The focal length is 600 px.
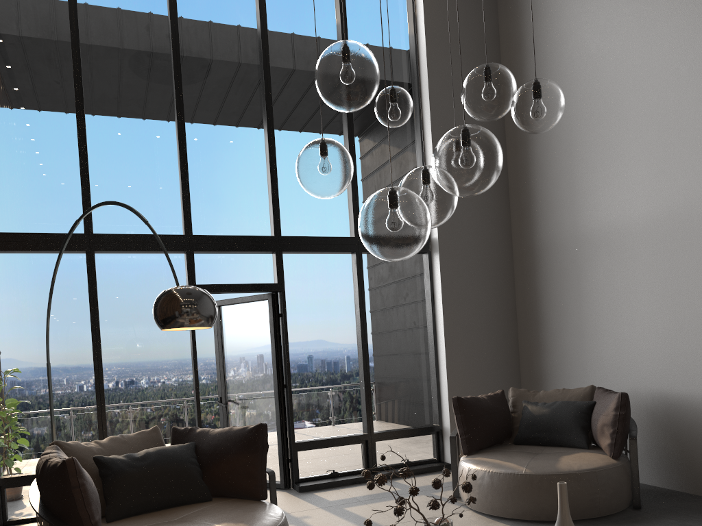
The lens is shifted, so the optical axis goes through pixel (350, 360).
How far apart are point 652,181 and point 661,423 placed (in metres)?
2.03

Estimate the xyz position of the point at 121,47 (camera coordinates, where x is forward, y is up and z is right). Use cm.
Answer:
(549, 287, -210)

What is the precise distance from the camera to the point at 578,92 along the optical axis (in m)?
5.69

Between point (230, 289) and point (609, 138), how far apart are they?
373cm

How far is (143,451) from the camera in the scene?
12.6 ft

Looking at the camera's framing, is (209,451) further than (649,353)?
No

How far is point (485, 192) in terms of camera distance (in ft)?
21.8

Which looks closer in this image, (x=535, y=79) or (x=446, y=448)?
(x=535, y=79)

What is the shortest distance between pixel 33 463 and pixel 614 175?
5699 millimetres

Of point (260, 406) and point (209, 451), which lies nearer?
point (209, 451)

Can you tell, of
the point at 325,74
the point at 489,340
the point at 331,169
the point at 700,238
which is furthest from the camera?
the point at 489,340

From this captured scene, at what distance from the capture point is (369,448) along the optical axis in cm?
625

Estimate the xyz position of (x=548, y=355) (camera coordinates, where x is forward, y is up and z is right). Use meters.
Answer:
(6.33, 0.06, 2.08)

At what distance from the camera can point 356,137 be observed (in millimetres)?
6351

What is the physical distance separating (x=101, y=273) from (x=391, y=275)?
290 cm

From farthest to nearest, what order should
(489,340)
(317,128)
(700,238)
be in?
1. (489,340)
2. (317,128)
3. (700,238)

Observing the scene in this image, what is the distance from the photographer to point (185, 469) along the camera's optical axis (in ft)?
12.6

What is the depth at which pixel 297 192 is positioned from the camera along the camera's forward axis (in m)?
6.10

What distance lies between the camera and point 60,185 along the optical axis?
5.29 metres

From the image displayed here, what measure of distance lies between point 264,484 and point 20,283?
9.77 feet

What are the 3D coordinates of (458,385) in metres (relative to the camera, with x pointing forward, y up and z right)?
(6.47, -0.27, 1.16)

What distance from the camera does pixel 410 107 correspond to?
2.54 meters

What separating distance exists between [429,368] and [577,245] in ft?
6.47
